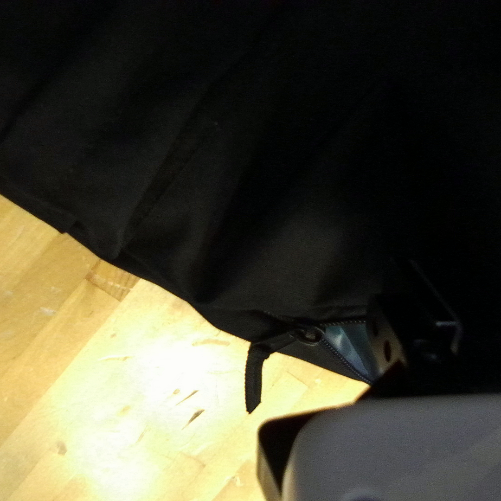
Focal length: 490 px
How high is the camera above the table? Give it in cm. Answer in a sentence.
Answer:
The camera is at 28.6 centimeters.
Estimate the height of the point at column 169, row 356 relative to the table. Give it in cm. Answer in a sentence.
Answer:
Its height is 0.0 centimeters.
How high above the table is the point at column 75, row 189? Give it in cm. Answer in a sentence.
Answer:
It's 7.3 centimeters up.
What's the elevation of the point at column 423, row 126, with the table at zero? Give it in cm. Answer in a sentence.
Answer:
Its height is 16.0 centimeters.
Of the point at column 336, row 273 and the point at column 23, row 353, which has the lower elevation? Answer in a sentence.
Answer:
The point at column 23, row 353 is lower.
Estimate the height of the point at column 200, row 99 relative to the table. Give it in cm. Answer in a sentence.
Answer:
Its height is 9.7 centimeters.
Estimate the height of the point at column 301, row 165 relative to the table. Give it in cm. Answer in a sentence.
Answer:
Its height is 12.7 centimeters.
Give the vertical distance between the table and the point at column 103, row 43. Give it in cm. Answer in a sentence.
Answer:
It's 8.0 centimeters up.
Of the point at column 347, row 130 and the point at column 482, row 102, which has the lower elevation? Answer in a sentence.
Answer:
The point at column 347, row 130 is lower.
